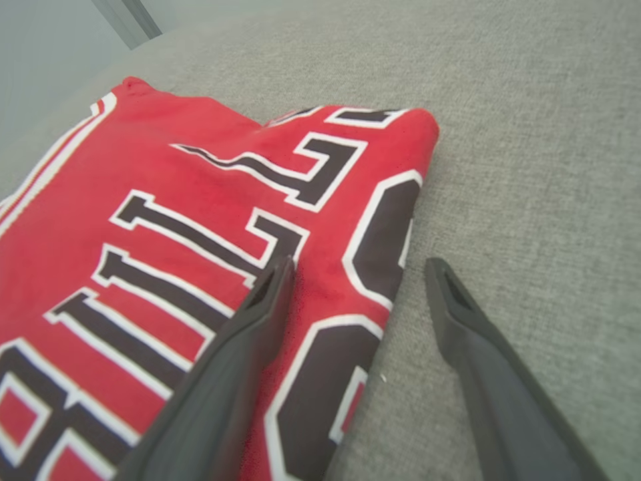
Operator: I need the actual distance from point (x=437, y=74) to point (x=605, y=372), not the on-screen one. (in centimetres) No need to be exact.
Robot: They're about 13 cm apart.
Operator: Tell me how far into the scene point (x=318, y=135) sits, measured from the camera. (in centimetres) No need to be exact.
Robot: Around 12 cm.
Operator: What's the straight distance from point (x=213, y=57) over to point (x=566, y=262) (centimetres)? No need to be exact.
Robot: 28 cm or so.
